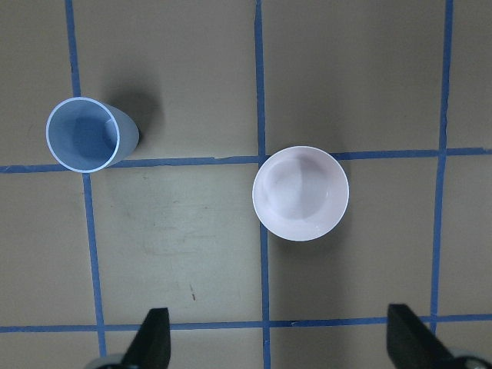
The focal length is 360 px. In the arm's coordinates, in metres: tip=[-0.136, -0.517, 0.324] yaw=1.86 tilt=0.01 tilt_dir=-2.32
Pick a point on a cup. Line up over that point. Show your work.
Cup: pixel (91, 134)
Where the gripper would land: (260, 205)
Gap right in the picture ≈ -0.214 m
Gap up in the picture ≈ 0.096 m
Picture right, in the arm's axes = (cos(yaw), sin(yaw)) = (cos(1.86), sin(1.86)) = (-0.285, 0.958)
Picture up, in the arm's axes = (-sin(yaw), cos(yaw)) = (-0.958, -0.285)
Move = gap right × picture right + gap up × picture up = -0.214 × (-0.285, 0.958) + 0.096 × (-0.958, -0.285) = (-0.031, -0.232) m
New position = tip + move = (-0.136, -0.517) + (-0.031, -0.232) = (-0.167, -0.749) m
Distance to move = √((-0.031)² + (-0.232)²) = 0.234 m
Lined up already (within 0.02 m)? 0.234 ≥ 0.02, so no
